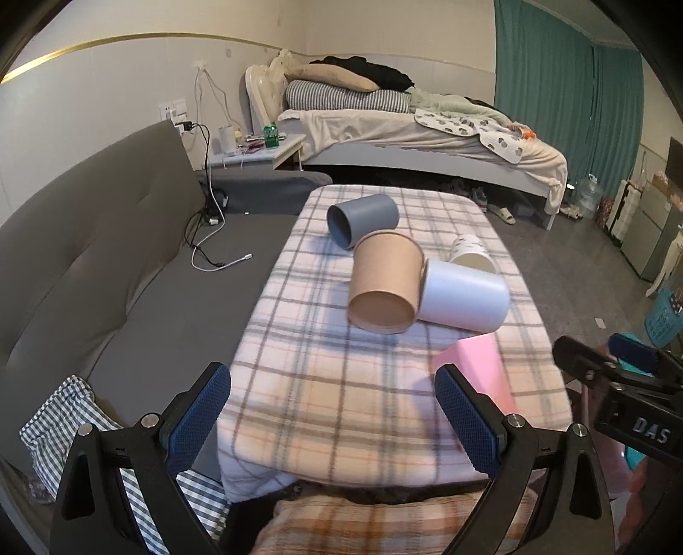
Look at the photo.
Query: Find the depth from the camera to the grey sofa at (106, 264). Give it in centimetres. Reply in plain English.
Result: Approximately 52.7 centimetres.
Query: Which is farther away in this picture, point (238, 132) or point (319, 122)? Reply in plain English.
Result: I think point (319, 122).
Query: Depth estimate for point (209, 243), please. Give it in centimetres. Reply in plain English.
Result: The camera is 81.1 centimetres from point (209, 243).
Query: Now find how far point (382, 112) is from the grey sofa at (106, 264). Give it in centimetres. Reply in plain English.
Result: About 158.9 centimetres, straight-line.
